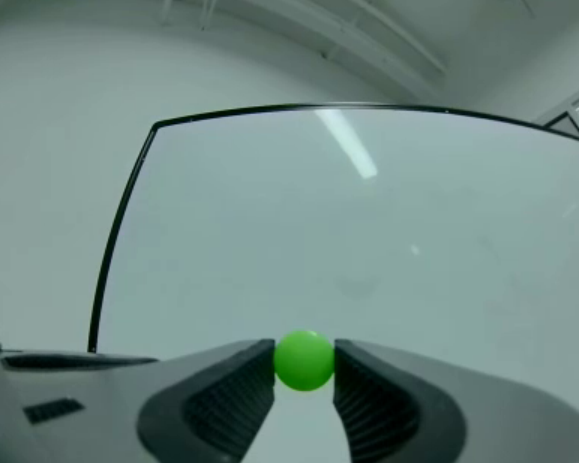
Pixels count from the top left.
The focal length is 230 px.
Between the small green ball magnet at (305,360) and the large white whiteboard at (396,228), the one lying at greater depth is the large white whiteboard.
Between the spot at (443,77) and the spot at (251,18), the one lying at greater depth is the spot at (443,77).
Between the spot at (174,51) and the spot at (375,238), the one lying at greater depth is the spot at (174,51).
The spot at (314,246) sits 11.7 in from the camera.
